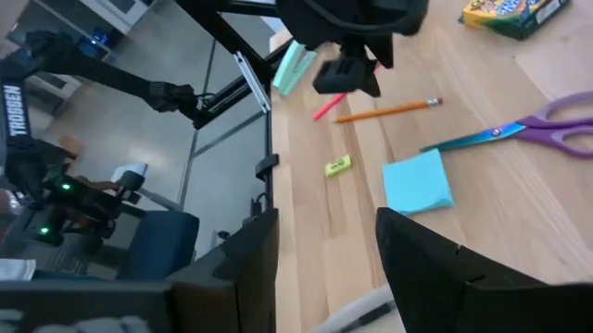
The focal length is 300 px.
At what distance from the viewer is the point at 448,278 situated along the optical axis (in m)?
0.063

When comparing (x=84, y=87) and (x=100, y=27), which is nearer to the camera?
(x=100, y=27)

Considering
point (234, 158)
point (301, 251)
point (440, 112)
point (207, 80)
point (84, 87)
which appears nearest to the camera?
point (440, 112)

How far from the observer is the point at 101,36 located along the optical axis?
17.803 ft

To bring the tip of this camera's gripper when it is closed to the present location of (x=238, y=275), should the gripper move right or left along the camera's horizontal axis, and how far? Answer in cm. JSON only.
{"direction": "left", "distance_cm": 2.3}

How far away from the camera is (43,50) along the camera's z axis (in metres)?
0.563

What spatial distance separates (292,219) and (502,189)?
0.987ft

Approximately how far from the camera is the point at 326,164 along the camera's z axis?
51.3cm

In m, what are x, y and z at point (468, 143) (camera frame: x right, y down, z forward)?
(0.213, -0.031, 0.372)

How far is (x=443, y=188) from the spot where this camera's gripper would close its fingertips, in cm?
30.1

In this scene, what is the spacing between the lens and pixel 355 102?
0.537 m

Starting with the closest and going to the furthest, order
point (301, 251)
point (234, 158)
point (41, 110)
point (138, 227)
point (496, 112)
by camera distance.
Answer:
1. point (496, 112)
2. point (301, 251)
3. point (138, 227)
4. point (234, 158)
5. point (41, 110)

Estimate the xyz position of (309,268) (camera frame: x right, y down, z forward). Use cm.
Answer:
(1.8, 14.7, 44.0)

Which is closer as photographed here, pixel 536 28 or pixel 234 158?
pixel 536 28

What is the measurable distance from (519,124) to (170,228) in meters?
1.286

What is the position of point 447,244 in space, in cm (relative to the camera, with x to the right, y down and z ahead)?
(3.8, 1.9, 7.5)

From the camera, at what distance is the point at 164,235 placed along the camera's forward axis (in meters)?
1.299

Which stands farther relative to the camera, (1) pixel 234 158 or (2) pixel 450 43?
(1) pixel 234 158

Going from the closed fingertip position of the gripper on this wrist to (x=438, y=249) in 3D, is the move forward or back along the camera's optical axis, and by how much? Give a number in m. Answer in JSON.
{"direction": "back", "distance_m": 0.037}

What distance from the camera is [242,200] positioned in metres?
1.963

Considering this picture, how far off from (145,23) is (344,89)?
6526 mm

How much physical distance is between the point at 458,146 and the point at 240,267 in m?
0.386

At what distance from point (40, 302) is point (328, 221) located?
43.3 cm

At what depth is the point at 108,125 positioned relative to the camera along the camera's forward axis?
489.5cm

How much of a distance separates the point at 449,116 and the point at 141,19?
6.827 m

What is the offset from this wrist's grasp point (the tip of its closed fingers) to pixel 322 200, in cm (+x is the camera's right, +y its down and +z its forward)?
(2.9, 3.2, 37.3)

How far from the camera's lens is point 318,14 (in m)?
0.243
